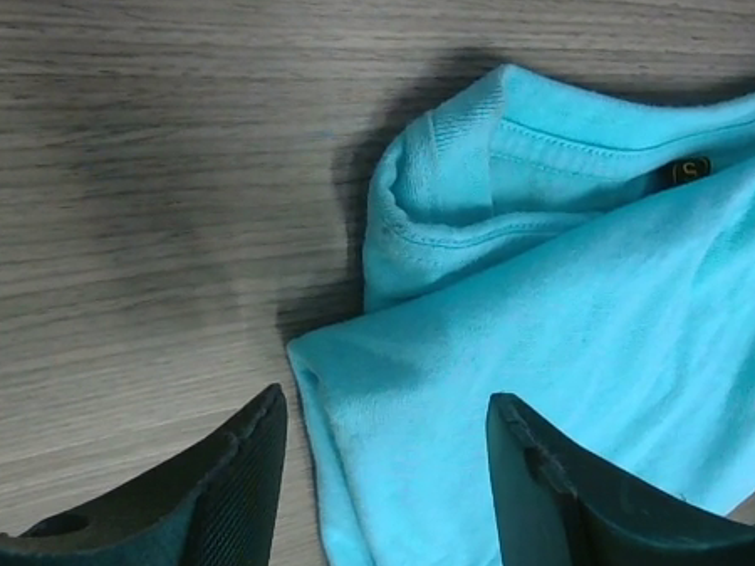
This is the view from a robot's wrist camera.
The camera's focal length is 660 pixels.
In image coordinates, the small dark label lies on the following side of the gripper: right.
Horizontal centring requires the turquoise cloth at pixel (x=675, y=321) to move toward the left.
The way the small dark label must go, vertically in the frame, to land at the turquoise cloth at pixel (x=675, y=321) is down.
